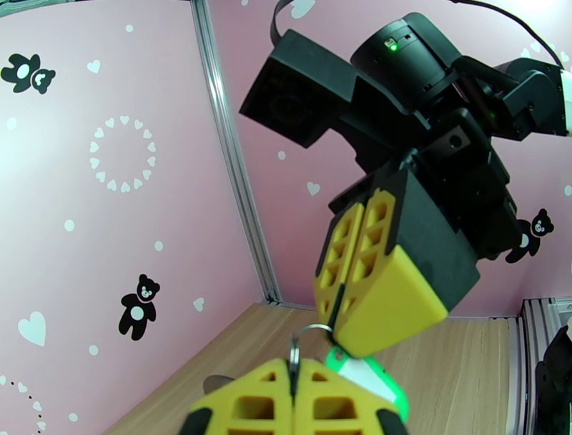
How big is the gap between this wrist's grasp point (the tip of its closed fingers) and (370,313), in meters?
0.031

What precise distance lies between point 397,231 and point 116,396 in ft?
2.232

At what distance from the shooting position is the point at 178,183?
0.698m

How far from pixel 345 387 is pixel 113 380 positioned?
644 mm

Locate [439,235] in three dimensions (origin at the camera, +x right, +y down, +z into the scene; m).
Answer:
(0.057, 0.004, 0.106)

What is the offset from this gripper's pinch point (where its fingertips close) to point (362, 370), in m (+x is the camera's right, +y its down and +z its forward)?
(0.025, 0.009, 0.016)

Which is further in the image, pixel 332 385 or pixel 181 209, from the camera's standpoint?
pixel 181 209

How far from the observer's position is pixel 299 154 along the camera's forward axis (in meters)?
0.736

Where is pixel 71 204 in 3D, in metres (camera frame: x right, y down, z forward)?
(-0.437, -0.041, 0.464)

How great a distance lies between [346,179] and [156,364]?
0.626m

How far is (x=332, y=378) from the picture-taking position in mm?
77

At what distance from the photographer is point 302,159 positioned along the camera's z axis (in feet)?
2.410

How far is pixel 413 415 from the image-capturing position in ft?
1.235

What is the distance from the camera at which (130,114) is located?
1.908 ft

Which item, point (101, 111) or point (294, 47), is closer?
point (294, 47)

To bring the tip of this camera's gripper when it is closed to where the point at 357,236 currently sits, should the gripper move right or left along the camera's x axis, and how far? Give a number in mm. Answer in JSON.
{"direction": "right", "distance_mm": 27}

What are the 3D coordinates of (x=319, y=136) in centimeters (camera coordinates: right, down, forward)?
(1.3, -4.2, 13.9)

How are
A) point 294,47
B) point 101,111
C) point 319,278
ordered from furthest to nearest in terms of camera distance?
point 101,111 → point 319,278 → point 294,47

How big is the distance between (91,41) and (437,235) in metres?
0.765

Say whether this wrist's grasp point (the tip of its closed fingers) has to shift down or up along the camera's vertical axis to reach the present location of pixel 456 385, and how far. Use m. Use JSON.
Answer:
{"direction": "down", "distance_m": 0.227}

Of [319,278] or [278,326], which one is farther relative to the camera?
[278,326]

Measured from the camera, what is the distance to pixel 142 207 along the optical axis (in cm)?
61.0

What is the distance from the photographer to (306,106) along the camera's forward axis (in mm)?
125

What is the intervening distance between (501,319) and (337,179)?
510 mm

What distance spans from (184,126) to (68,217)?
0.386 meters

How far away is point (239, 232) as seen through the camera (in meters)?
0.864

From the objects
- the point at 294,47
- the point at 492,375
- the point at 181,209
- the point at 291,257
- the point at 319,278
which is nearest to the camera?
the point at 294,47
